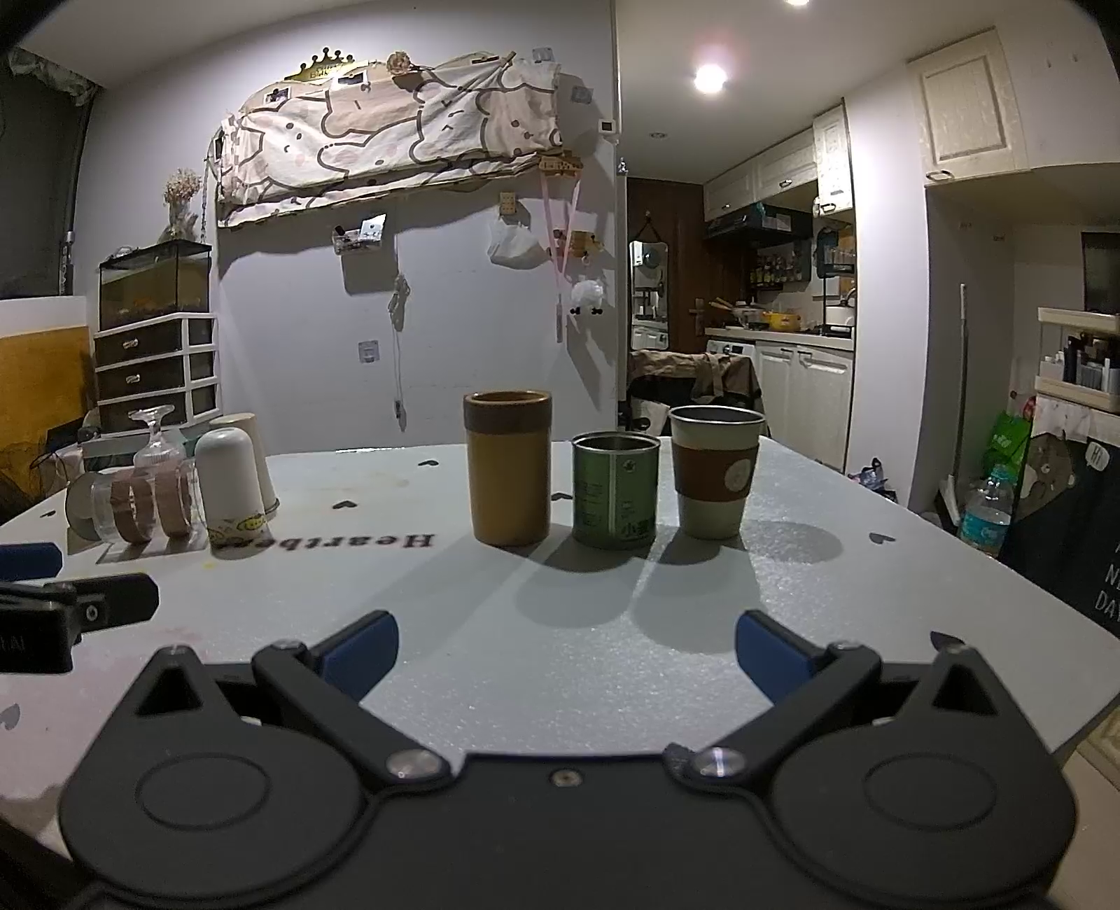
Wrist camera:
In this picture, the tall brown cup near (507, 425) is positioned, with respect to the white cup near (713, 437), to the left.
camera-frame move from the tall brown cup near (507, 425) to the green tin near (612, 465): 8.0 cm to the right, 3.1 cm down and 0.4 cm forward
